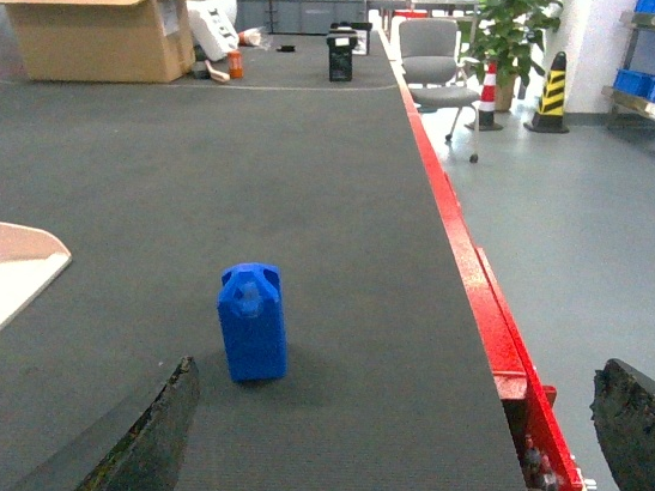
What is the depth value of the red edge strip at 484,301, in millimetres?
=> 498 millimetres
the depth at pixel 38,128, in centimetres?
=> 110.0 centimetres
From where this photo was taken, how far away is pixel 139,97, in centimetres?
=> 137.9 centimetres
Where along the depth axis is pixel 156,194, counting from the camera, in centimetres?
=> 76.6 centimetres
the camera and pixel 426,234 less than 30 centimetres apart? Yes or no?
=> no
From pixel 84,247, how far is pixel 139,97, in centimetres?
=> 90.1 centimetres
